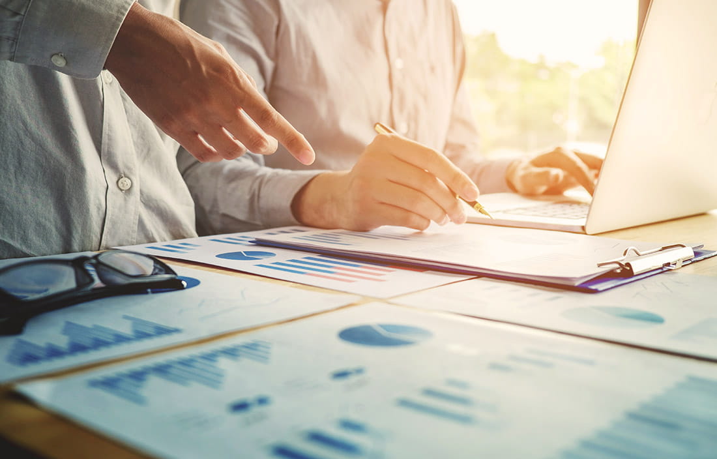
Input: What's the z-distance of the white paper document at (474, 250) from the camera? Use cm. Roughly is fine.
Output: 58cm
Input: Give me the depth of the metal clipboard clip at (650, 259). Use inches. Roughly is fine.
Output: 21in
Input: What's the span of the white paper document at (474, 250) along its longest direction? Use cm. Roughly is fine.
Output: 27cm
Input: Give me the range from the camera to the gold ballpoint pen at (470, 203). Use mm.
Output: 657mm
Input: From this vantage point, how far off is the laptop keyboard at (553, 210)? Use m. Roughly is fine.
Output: 0.76m
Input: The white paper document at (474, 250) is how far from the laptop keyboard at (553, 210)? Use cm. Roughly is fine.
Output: 21cm
